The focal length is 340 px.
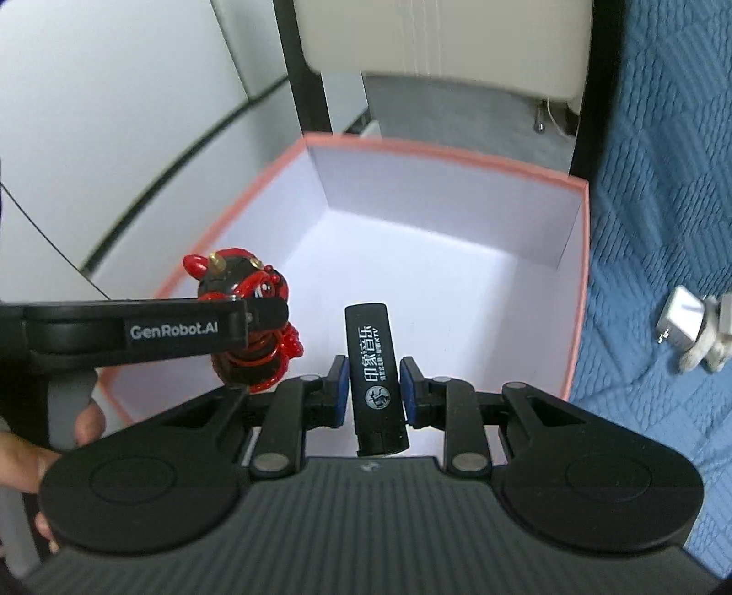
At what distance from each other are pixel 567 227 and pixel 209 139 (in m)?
0.51

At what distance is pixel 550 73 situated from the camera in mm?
205

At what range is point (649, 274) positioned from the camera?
0.840 feet

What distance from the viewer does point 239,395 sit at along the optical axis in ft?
0.27

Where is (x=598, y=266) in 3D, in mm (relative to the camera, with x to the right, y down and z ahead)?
(224, -18, 282)

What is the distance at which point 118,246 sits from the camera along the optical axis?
0.38 meters

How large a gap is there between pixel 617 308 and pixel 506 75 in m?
0.26

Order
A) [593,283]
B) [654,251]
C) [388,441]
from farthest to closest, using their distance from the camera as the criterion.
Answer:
1. [593,283]
2. [654,251]
3. [388,441]

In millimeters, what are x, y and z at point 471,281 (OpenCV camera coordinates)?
(108, -3, 356)

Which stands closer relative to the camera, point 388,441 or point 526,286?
point 388,441

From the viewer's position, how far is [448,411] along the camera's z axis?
0.251 feet

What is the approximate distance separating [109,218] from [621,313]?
632 millimetres

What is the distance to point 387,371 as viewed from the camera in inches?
5.14

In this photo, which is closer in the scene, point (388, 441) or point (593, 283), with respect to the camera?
point (388, 441)

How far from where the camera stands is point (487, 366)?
0.30 metres

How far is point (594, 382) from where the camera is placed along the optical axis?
0.891 feet

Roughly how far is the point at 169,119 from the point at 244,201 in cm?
21.6

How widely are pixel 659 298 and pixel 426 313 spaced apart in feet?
0.85

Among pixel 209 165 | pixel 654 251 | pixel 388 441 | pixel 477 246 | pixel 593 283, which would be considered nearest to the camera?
pixel 388 441

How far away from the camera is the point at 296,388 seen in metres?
0.09

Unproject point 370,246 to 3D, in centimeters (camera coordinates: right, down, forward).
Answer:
(-0.1, -4.4, 40.2)

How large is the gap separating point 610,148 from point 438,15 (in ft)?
0.59
